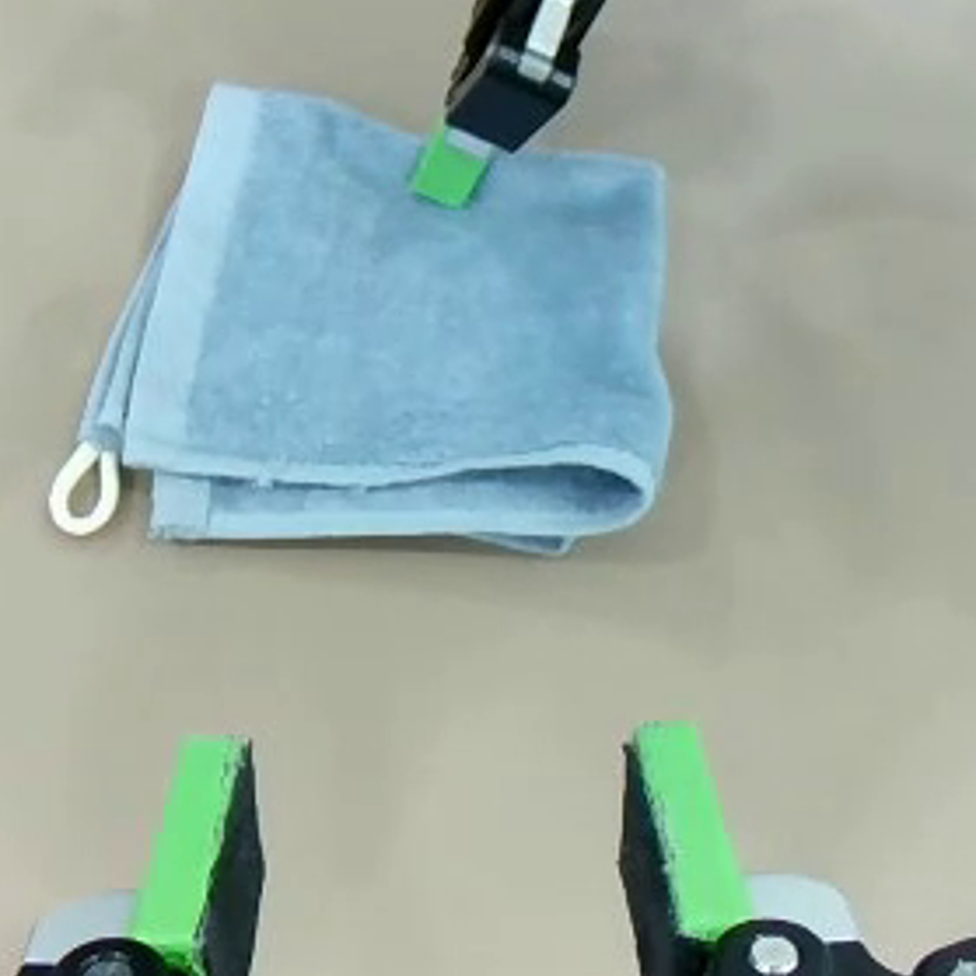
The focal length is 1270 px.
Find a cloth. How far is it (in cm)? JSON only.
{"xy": [348, 355], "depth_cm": 43.5}
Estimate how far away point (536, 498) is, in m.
0.41
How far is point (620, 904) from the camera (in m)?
0.36
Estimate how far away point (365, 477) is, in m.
0.41
